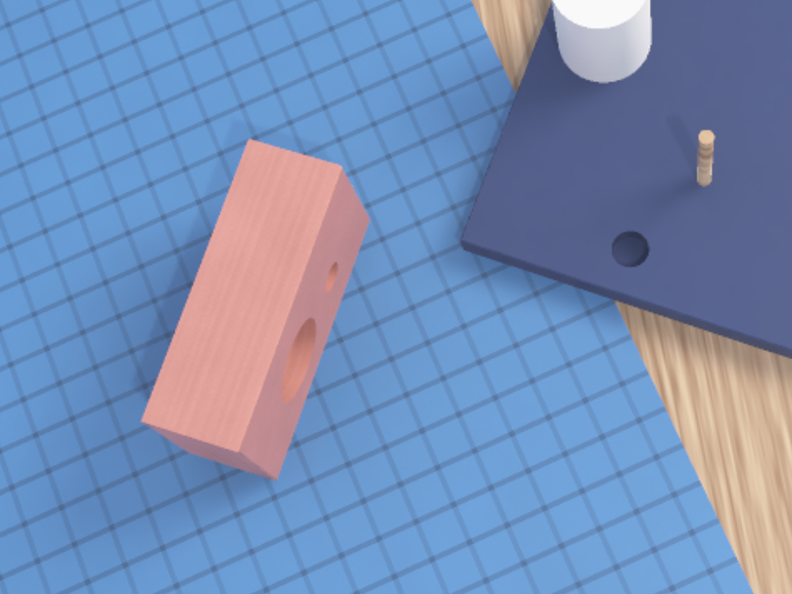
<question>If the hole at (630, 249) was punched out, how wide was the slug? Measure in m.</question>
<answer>0.013</answer>
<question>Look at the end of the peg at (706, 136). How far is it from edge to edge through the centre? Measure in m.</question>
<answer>0.005</answer>
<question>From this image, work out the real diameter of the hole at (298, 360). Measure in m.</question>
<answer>0.029</answer>
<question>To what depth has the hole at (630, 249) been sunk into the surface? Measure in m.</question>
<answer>0.007</answer>
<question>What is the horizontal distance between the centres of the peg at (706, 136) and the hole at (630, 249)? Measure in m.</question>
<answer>0.034</answer>
